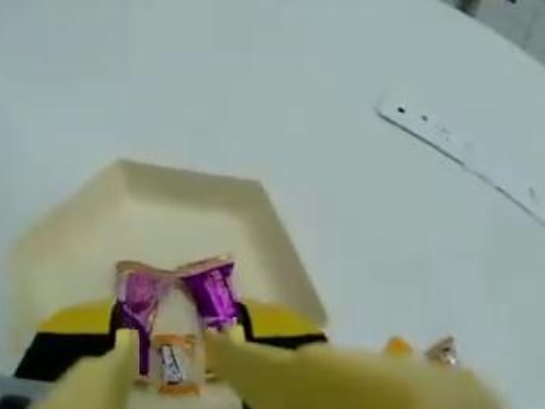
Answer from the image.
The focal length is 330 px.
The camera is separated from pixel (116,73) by 34 cm.
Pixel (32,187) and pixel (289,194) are 23 cm apart.
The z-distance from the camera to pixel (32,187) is 24 cm.
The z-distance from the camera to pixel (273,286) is 23 cm.
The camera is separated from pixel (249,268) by 24 cm.
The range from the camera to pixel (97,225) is 23 cm.
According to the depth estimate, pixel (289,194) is 29 cm from the camera.
